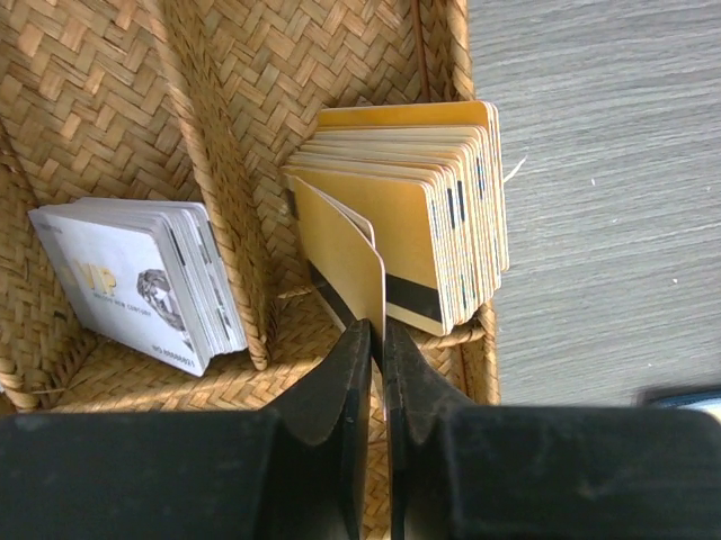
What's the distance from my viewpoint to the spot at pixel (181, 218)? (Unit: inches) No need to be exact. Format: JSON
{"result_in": 6}

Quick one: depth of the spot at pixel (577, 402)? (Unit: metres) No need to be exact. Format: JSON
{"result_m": 0.28}

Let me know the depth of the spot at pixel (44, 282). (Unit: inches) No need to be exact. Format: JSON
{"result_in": 8}

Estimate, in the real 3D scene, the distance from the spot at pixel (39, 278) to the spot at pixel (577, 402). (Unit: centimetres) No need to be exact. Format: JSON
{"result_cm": 27}

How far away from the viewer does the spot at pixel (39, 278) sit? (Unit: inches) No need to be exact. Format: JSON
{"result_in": 8}

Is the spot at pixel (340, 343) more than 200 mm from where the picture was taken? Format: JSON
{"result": false}

